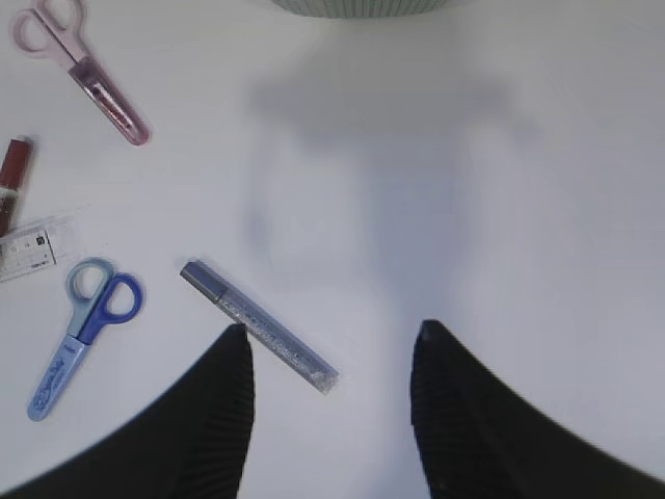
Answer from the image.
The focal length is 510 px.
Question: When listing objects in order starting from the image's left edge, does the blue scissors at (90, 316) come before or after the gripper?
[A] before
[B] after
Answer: [A]

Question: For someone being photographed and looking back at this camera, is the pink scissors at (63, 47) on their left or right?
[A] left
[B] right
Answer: [B]

